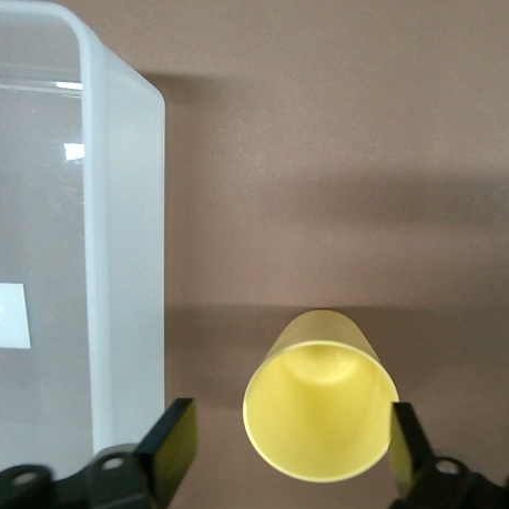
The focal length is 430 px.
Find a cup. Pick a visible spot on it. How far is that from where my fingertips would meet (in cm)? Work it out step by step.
Where the fingertips would meet: at (292, 433), depth ≈ 16.4 cm
Cup: at (318, 411), depth ≈ 27.3 cm
Ahead = object depth - fingertip depth = 27.3 - 16.4 = 10.9 cm
Right of the fingertips ≈ 1.0 cm
Down from the fingertips ≈ 2.7 cm
Straight-line distance = √(ahead² + right² + down²) = √(10.9² + 1.0² + 2.7²) = 11.3 cm
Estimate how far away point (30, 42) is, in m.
0.189
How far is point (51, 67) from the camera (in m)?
0.228
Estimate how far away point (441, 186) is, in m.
0.267
